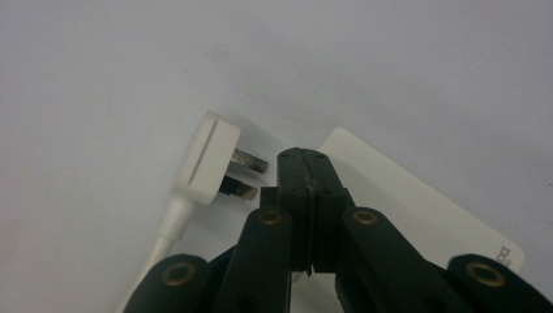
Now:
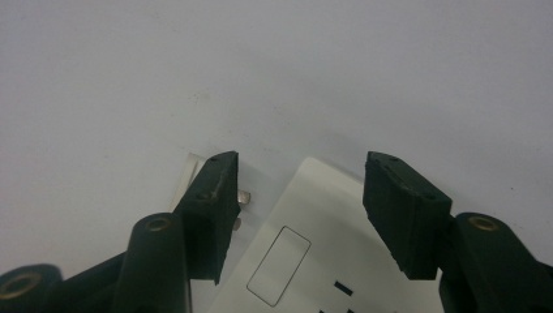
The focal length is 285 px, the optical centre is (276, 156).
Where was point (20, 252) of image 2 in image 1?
[16, 202]
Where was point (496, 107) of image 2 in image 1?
[545, 94]
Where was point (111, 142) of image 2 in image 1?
[118, 94]
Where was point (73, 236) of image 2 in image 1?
[73, 191]
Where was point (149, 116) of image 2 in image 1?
[161, 70]
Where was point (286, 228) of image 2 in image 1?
hidden
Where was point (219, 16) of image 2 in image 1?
out of view
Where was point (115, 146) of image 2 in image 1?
[122, 99]
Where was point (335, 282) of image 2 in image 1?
hidden
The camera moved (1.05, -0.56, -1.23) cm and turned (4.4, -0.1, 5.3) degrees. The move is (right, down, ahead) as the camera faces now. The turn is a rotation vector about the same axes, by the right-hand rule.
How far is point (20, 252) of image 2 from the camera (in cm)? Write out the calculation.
Match in image 1: (16, 202)
Lens distortion: small
Without the rotation = (16, 202) rotated by (-4.4, 0.1, -5.3) degrees = (18, 249)
Disparity in y = 249 − 252 = -3 px, too small to triangulate
Estimated depth ≈ 15.4 cm
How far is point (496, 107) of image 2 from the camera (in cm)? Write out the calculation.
Match in image 1: (545, 94)
Lens distortion: small
Without the rotation = (545, 94) rotated by (-4.4, 0.1, -5.3) degrees = (536, 92)
Disparity in x = 536 − 496 = 40 px
Pixels from centre = 536 − 276 = 260 px
Depth = (focal length × move right − pixels from centre × move ahead) ÷ disparity = (285 × 1.05 − 260 × (-1.23)) ÷ 40 = (299.25 − (-319.8)) ÷ 40 = 619.05 ÷ 40 = 15.5 cm
